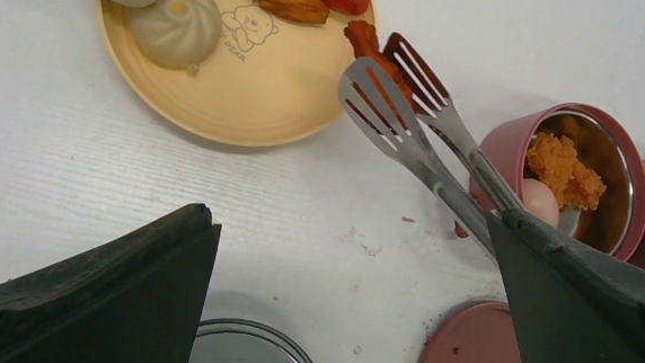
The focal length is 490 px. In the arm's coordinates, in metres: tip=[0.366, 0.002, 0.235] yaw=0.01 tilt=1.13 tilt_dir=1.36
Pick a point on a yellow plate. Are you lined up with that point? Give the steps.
Yellow plate: at (256, 100)
Spot straight below the gripper: (239, 238)
Offset right in the picture ≈ 0.006 m
Offset up in the picture ≈ 0.102 m
Picture right, in the arm's axes = (cos(yaw), sin(yaw)) = (cos(0.01), sin(0.01)) = (1.000, 0.010)
Picture up, in the arm's axes = (-sin(yaw), cos(yaw)) = (-0.010, 1.000)
Move = offset right * picture right + offset up * picture up = 0.006 * (1.000, 0.010) + 0.102 * (-0.010, 1.000) = (0.005, 0.102) m
Goal = tip + move = (0.366, 0.002) + (0.005, 0.102) = (0.371, 0.104) m
Length of the move = sqrt(0.005^2 + 0.102^2) = 0.102 m
Lined up (within 0.02 m)? 0.102 >= 0.02, so no
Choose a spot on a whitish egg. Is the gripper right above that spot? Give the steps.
Whitish egg: at (535, 188)
Spot straight below the gripper: (239, 238)
Offset right in the picture ≈ 0.236 m
Offset up in the picture ≈ 0.046 m
Picture right, in the arm's axes = (cos(yaw), sin(yaw)) = (cos(0.01), sin(0.01)) = (1.000, 0.010)
Picture up, in the arm's axes = (-sin(yaw), cos(yaw)) = (-0.010, 1.000)
Move = offset right * picture right + offset up * picture up = 0.236 * (1.000, 0.010) + 0.046 * (-0.010, 1.000) = (0.236, 0.048) m
Goal = tip + move = (0.366, 0.002) + (0.236, 0.048) = (0.602, 0.050) m
Length of the move = sqrt(0.236^2 + 0.048^2) = 0.241 m
Lined up (within 0.02 m)? 0.241 >= 0.02, so no
